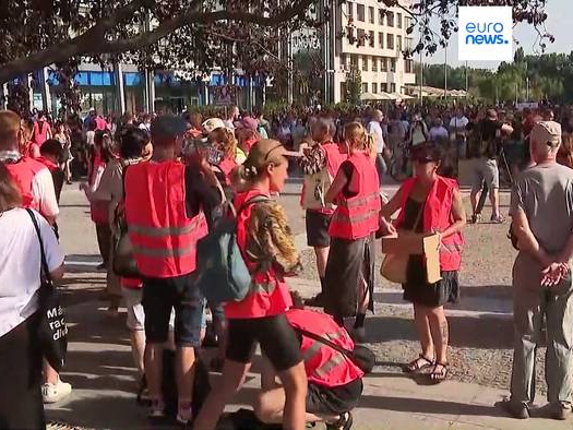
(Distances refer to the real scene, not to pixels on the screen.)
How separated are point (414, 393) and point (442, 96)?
6547 centimetres

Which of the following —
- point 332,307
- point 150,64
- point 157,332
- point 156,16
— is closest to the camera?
point 157,332

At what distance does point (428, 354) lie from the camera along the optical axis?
5.72m

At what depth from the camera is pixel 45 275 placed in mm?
3542

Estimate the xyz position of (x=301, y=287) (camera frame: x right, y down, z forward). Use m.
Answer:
(0.16, 0.76, 8.37)

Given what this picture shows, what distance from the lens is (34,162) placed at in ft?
17.2

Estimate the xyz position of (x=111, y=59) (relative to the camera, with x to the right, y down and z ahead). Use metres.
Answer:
(-2.02, -1.80, 9.29)

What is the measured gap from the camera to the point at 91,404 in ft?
17.1

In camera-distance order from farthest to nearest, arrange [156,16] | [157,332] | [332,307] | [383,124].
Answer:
1. [383,124]
2. [156,16]
3. [332,307]
4. [157,332]

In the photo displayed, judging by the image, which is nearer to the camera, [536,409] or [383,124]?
[536,409]

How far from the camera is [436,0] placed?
718 centimetres

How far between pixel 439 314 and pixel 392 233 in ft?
2.31

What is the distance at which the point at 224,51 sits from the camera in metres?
9.15

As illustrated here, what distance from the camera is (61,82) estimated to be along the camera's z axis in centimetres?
1062

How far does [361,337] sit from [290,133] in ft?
62.3

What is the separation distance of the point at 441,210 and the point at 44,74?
14004 millimetres

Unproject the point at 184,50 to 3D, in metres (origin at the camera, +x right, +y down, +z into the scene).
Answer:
(-1.14, -1.85, 9.05)

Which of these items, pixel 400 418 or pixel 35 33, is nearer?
pixel 400 418

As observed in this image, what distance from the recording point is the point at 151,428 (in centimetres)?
480

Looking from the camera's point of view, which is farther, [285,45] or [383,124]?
[383,124]

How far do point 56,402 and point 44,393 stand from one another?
0.32 ft

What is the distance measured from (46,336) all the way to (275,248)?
1128 millimetres

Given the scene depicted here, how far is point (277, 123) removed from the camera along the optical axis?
27.0 meters
